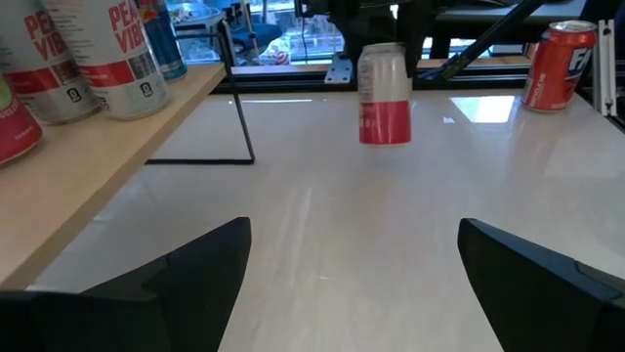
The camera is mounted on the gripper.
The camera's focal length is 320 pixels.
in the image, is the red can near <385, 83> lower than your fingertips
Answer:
no
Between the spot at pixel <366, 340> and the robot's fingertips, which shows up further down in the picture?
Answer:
the spot at pixel <366, 340>
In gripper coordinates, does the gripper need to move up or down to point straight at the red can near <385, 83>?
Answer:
up
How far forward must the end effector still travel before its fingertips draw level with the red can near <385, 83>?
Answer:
267 mm
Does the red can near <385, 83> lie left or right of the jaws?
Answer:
right
